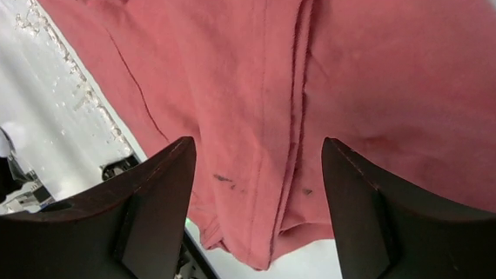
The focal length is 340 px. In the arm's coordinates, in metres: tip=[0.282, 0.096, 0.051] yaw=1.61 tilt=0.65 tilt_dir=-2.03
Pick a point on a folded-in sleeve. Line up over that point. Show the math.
Folded-in sleeve: pixel (283, 63)
Spot straight below the gripper: (298, 105)
Offset right in the picture ≈ -0.007 m
Offset up in the picture ≈ 0.022 m
Picture right, in the arm's axes = (cos(yaw), sin(yaw)) = (cos(1.61), sin(1.61)) = (-0.039, 0.999)
Picture up, in the arm's axes = (-sin(yaw), cos(yaw)) = (-0.999, -0.039)
Move = offset right × picture right + offset up × picture up = -0.007 × (-0.039, 0.999) + 0.022 × (-0.999, -0.039) = (-0.022, -0.008) m
Goal = tip + move = (0.282, 0.096) + (-0.022, -0.008) = (0.260, 0.088) m
Distance to move = √((-0.022)² + (-0.008)²) = 0.023 m
Lined up to begin with (within 0.02 m)? 0.023 ≥ 0.02, so no
